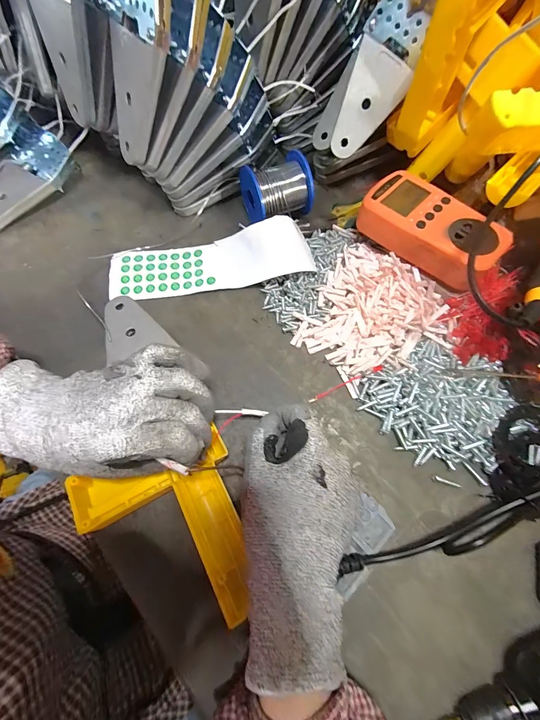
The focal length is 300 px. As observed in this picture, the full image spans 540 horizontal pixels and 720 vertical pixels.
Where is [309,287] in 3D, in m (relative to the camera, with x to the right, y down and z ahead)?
(0.041, -0.075, 0.312)

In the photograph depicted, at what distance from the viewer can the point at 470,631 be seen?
0.704 ft

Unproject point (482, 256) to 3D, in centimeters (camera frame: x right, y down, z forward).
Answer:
(17.8, -8.7, 25.2)

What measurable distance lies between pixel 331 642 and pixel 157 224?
40.1 cm

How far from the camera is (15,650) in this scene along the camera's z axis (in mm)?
201

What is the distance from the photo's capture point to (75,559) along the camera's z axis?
0.317m

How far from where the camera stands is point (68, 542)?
32.7 cm

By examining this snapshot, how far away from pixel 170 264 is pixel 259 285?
10.3 centimetres

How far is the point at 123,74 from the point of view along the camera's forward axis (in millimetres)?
249

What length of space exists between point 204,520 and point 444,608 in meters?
0.187

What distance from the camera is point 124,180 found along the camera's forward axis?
1.256ft

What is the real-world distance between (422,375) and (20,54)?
532 millimetres

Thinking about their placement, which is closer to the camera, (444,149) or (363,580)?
(363,580)

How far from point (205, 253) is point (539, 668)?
419mm

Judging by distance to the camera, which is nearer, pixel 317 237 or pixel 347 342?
pixel 347 342

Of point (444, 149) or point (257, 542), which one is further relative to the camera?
point (444, 149)

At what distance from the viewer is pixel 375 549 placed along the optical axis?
0.762ft

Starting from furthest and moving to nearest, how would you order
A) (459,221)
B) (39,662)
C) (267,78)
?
(267,78)
(459,221)
(39,662)

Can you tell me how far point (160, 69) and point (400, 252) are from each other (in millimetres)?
251

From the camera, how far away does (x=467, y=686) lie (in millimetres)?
202

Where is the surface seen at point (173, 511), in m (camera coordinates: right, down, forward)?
(-0.078, 0.122, 0.243)

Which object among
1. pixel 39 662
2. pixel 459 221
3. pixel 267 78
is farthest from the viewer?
pixel 267 78

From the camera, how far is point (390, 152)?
36.8 cm
